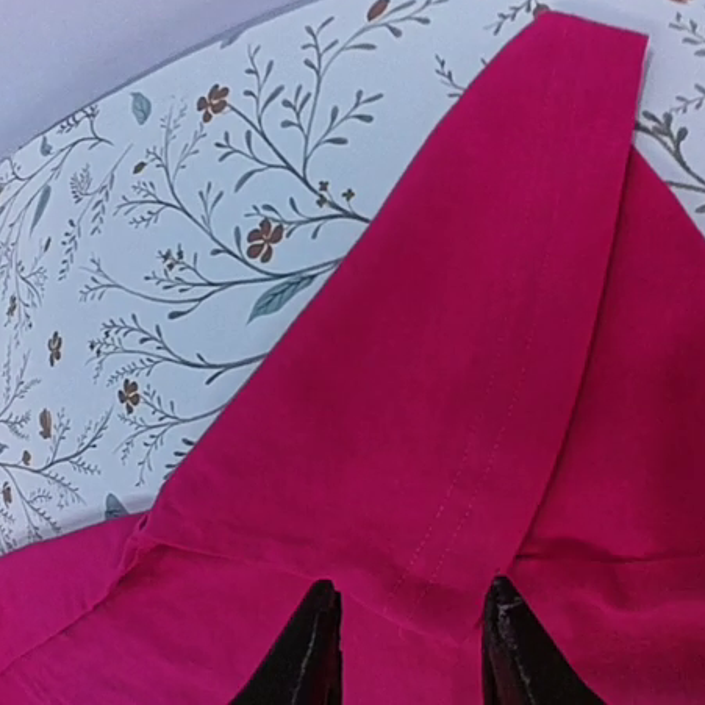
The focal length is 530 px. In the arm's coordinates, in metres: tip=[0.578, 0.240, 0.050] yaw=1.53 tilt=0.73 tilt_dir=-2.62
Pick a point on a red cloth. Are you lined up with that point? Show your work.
Red cloth: at (533, 388)
Going straight down, the gripper lands at: (472, 554)
Offset right in the image: about 0.016 m
Offset up in the image: about 0.041 m
Image right, in the arm's axes = (cos(yaw), sin(yaw)) = (cos(1.53), sin(1.53)) = (0.041, 0.999)
Image up, in the arm's axes = (-sin(yaw), cos(yaw)) = (-0.999, 0.041)
Move = offset right * image right + offset up * image up = 0.016 * (0.041, 0.999) + 0.041 * (-0.999, 0.041) = (-0.040, 0.018) m
Goal = tip + move = (0.578, 0.240) + (-0.040, 0.018) = (0.538, 0.258) m
Length of the move = sqrt((-0.040)^2 + 0.018^2) = 0.044 m
Lined up (within 0.02 m)? 0.044 >= 0.02, so no
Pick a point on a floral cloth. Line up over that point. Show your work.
Floral cloth: at (93, 297)
Going straight down, the gripper lands at: (472, 554)
Offset right in the image: about -0.178 m
Offset up in the image: about 0.089 m
Image right, in the arm's axes = (cos(yaw), sin(yaw)) = (cos(1.53), sin(1.53)) = (0.041, 0.999)
Image up, in the arm's axes = (-sin(yaw), cos(yaw)) = (-0.999, 0.041)
Move = offset right * image right + offset up * image up = -0.178 * (0.041, 0.999) + 0.089 * (-0.999, 0.041) = (-0.096, -0.174) m
Goal = tip + move = (0.578, 0.240) + (-0.096, -0.174) = (0.482, 0.066) m
Length of the move = sqrt((-0.096)^2 + (-0.174)^2) = 0.199 m
Lined up before moving (within 0.02 m)? 0.199 >= 0.02, so no
